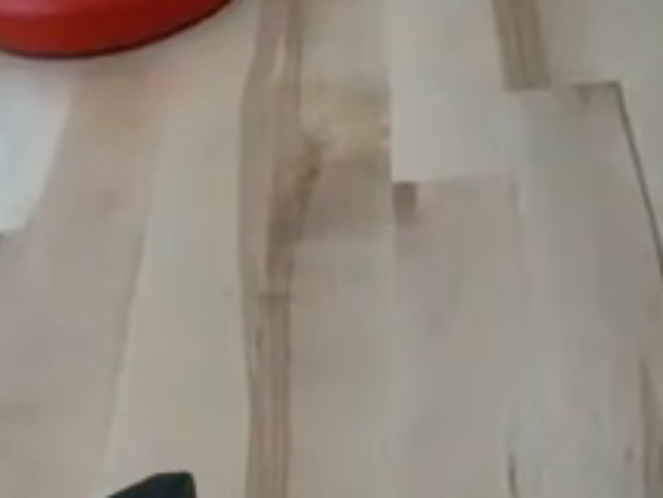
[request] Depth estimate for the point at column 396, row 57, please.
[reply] approx. 41.5cm
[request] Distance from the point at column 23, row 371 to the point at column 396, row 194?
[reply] approx. 13.8cm
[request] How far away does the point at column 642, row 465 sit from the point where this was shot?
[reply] approx. 26.6cm
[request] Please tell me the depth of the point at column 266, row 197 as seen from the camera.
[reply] approx. 37.1cm
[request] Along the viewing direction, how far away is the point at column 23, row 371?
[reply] approx. 33.5cm
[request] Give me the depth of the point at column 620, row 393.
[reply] approx. 28.4cm
